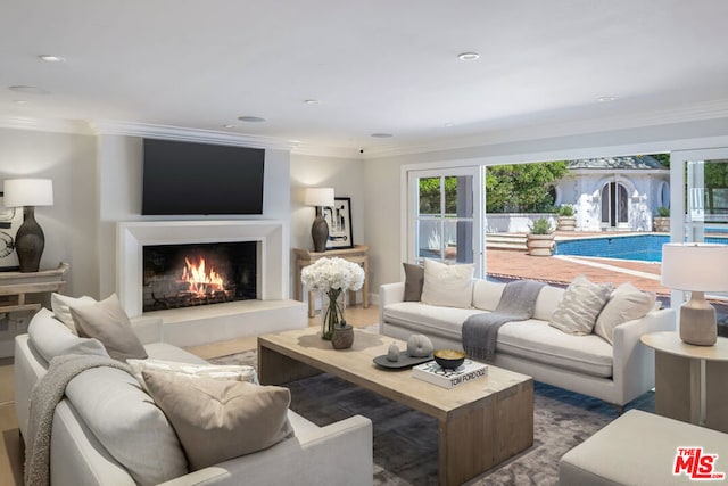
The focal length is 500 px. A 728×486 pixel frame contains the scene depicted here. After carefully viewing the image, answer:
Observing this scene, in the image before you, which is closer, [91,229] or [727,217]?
[727,217]

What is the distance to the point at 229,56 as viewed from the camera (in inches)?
113

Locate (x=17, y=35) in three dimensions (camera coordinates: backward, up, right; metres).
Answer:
(-2.52, 1.04, -1.74)

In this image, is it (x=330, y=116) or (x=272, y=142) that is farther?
(x=272, y=142)

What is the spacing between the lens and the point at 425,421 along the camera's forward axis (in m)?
3.24

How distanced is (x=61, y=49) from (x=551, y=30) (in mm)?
2566

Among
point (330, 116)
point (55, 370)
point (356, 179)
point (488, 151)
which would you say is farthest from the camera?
point (356, 179)

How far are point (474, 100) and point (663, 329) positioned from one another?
2.23m

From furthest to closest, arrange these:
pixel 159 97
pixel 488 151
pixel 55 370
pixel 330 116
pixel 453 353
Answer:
pixel 488 151, pixel 330 116, pixel 159 97, pixel 453 353, pixel 55 370

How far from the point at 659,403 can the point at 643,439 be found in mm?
1388

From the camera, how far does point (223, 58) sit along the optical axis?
9.55 ft

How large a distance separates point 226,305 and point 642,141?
15.3ft

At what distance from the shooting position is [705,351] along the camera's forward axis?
2.94 meters

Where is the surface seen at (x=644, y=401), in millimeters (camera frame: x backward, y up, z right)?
(-3617, -1137, 2016)

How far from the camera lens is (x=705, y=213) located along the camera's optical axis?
4195 millimetres

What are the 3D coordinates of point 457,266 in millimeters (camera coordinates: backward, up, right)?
(-5141, -244, 959)

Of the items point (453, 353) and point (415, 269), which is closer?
point (453, 353)

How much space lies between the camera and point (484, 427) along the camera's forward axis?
2.60 m

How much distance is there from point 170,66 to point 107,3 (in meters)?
0.92

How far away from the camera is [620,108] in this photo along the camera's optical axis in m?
4.32

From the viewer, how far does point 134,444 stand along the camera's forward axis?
154 centimetres

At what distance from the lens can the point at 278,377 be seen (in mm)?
3920

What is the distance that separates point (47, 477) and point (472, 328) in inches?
122
